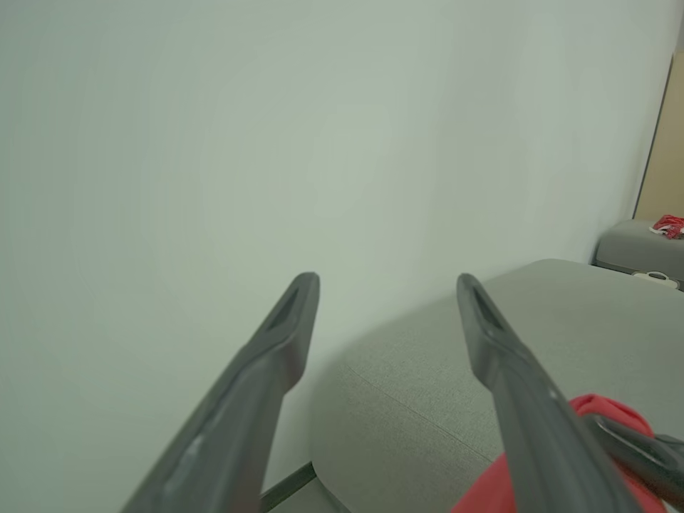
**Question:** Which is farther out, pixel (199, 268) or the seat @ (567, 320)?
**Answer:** seat @ (567, 320)

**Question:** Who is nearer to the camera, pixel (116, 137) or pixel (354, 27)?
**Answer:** pixel (116, 137)

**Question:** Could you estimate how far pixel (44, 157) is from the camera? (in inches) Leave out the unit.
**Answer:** 13.7

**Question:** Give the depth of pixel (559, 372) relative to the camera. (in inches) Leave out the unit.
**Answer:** 19.2

